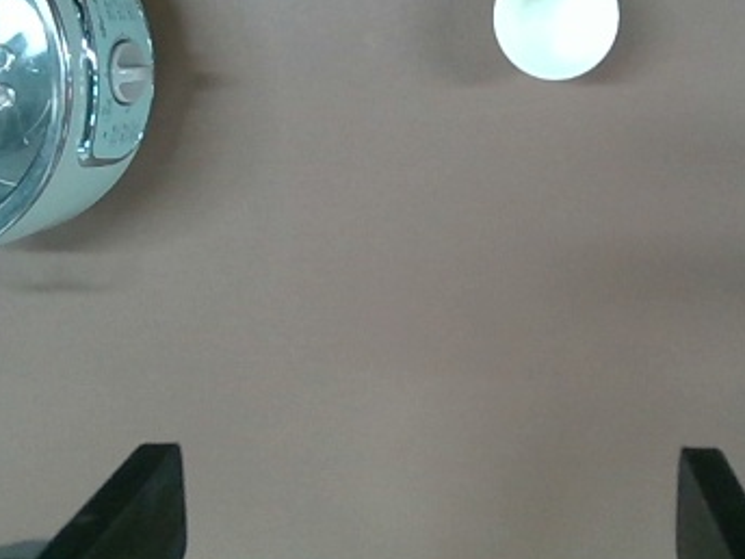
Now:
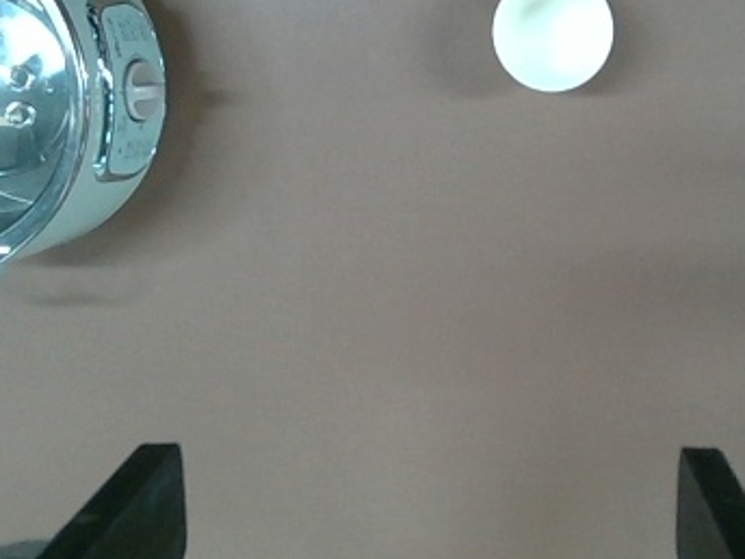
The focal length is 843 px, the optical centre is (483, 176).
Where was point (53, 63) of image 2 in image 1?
[37, 43]
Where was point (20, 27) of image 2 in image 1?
[4, 4]
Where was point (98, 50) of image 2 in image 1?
[82, 30]
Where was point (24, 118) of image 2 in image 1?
[4, 99]
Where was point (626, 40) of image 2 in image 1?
[633, 26]
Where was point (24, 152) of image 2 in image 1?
[8, 134]
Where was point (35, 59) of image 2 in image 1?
[19, 38]
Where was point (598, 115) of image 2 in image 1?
[601, 105]
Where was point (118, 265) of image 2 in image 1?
[104, 251]
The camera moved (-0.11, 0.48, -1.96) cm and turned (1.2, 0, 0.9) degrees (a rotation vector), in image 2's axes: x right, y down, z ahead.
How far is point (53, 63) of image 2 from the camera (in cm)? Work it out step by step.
Same point in image 1: (37, 43)
Lens distortion: small
Corrected for the turn = (37, 43) rotated by (-1.2, 0, -0.9) degrees = (36, 68)
Parallax in x = 36 - 53 = -17 px
Pixels from centre = 36 - 483 = -447 px
Depth = (focal length × move right - pixels from centre × move ahead) / parallax = (843 × (-0.11) - (-447) × (-1.96)) / (-17) = (-92.73 - 876.12) / (-17) = -968.85 / (-17) = 57.0 cm
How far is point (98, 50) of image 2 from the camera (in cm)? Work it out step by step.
Same point in image 1: (82, 30)
Lens distortion: small
Corrected for the turn = (82, 30) rotated by (-1.2, 0, -0.9) degrees = (81, 54)
Parallax in x = 81 - 98 = -17 px
Pixels from centre = 81 - 483 = -402 px
Depth = (focal length × move right - pixels from centre × move ahead) / parallax = (843 × (-0.11) - (-402) × (-1.96)) / (-17) = (-92.73 - 787.92) / (-17) = -880.65 / (-17) = 51.8 cm
